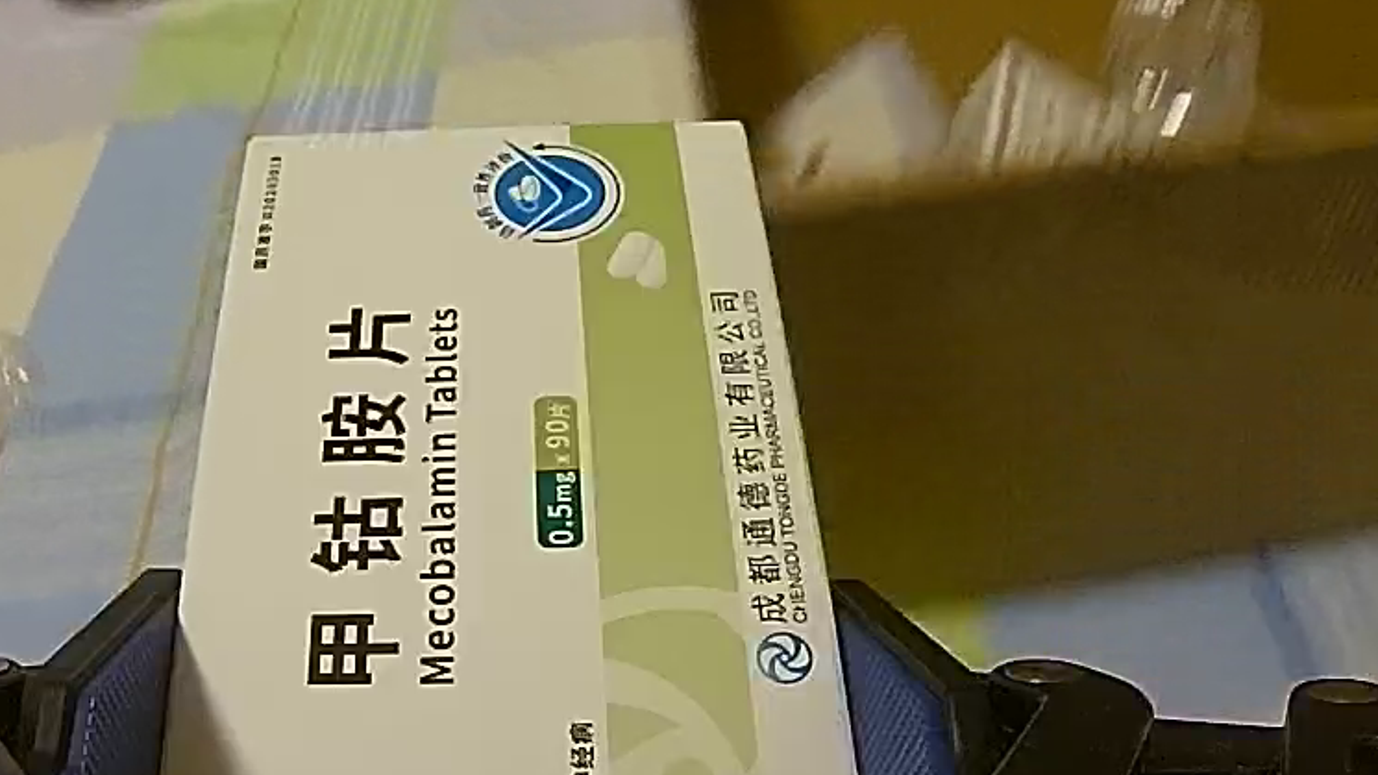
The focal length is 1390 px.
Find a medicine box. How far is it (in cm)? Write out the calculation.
Location: (504, 476)
Edge pixels: (184, 563), (822, 551)
Apparent span = sqrt((822 - 184)**2 + (563 - 551)**2) = 638 px
Actual span ~ 6.3 cm
Distance from the camera = focal length * actual span / apparent span = 1390 * 6.3 / 638 = 13.7 cm
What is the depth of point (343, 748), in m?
0.120
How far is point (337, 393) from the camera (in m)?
0.147
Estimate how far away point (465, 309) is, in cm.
15.4
